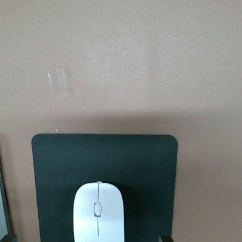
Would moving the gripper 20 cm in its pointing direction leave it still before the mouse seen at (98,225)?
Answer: No.
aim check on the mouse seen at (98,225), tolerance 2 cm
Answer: No.
